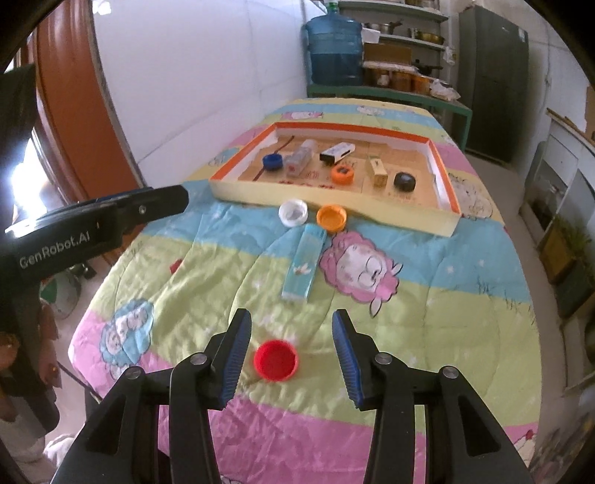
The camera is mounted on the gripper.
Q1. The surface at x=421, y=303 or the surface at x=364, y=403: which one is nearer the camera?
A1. the surface at x=364, y=403

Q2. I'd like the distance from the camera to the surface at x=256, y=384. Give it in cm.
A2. 14.5 centimetres

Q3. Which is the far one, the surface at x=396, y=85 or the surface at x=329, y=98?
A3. the surface at x=396, y=85

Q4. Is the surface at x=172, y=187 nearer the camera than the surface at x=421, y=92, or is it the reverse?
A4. the surface at x=172, y=187

